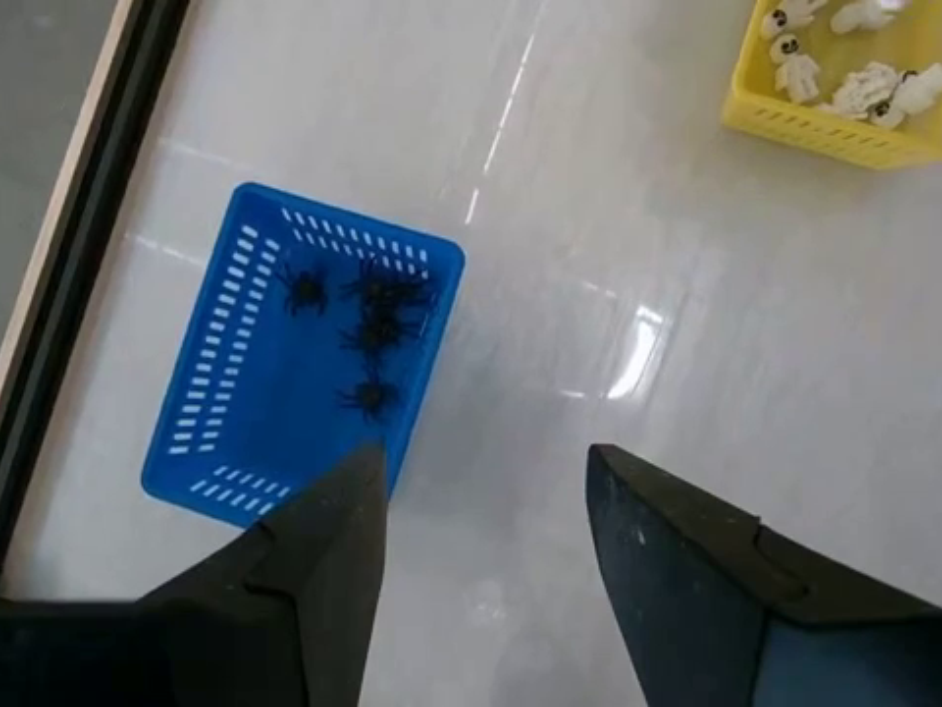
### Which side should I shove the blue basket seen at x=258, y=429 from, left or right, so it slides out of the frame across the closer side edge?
Right.

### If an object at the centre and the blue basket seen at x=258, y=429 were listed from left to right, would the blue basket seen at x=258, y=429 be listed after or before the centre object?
Before.

